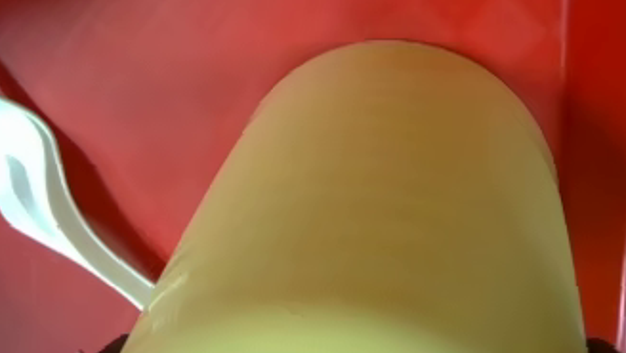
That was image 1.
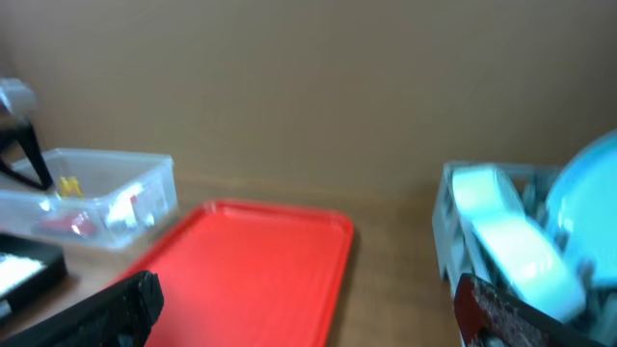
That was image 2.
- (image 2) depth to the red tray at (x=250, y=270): 17.8 in
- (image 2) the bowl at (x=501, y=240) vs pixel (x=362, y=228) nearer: The bowl at (x=501, y=240)
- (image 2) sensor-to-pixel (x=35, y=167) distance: 13.0 in
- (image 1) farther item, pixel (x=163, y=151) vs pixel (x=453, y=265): Pixel (x=163, y=151)
